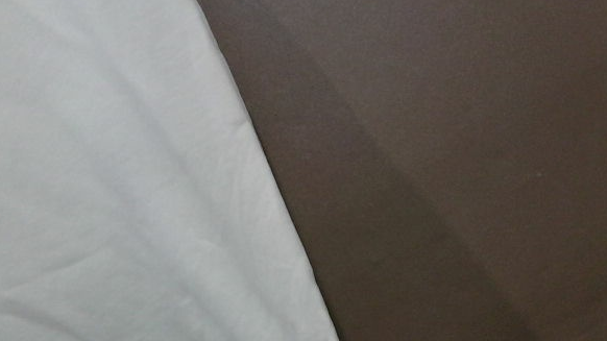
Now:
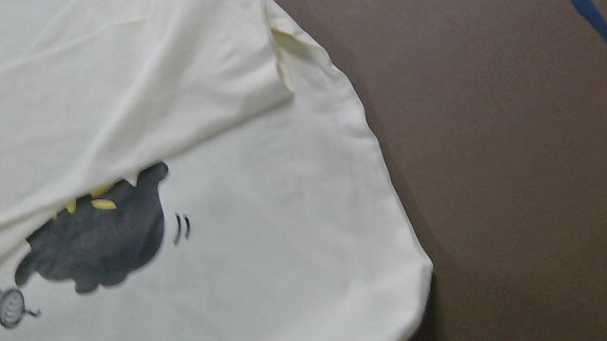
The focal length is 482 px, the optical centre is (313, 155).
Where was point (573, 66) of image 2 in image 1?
out of view
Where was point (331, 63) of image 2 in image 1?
out of view
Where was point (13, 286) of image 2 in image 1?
out of view
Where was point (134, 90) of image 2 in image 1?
out of view
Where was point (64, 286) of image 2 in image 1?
out of view
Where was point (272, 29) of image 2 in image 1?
out of view
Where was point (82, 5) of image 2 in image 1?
out of view
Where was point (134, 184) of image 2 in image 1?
out of view
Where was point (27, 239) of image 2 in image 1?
out of view
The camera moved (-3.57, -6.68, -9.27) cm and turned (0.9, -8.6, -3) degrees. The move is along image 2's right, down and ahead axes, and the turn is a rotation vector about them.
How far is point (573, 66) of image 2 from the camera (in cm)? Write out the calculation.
Same point in image 1: out of view, so can't triangulate
Depth ≈ 29.4 cm
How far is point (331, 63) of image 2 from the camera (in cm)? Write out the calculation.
Same point in image 1: out of view, so can't triangulate
Depth ≈ 34.0 cm
